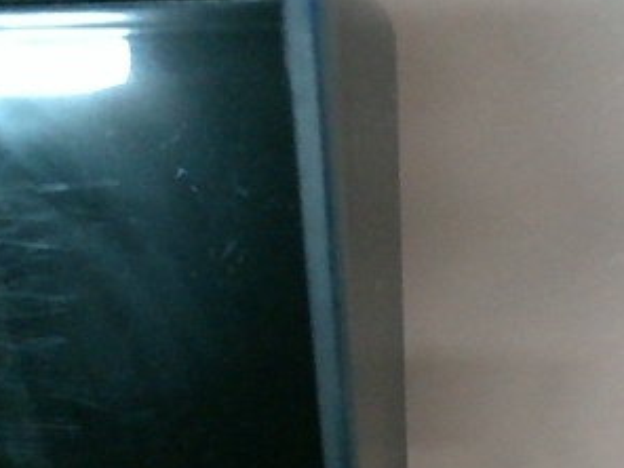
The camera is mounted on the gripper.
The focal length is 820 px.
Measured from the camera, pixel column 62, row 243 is 8.4 inches away.
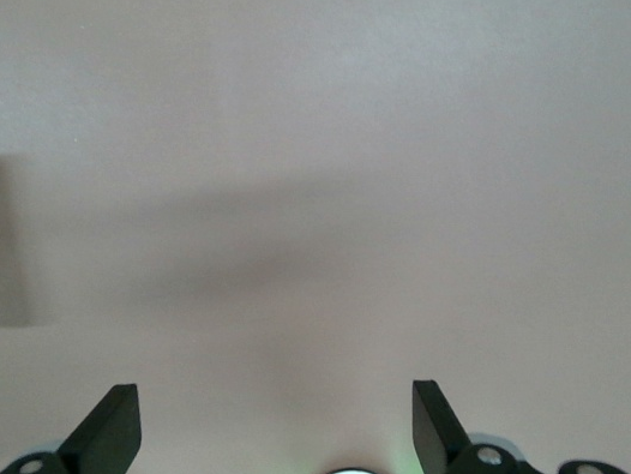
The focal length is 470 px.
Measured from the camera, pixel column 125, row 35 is 22.2 inches away.
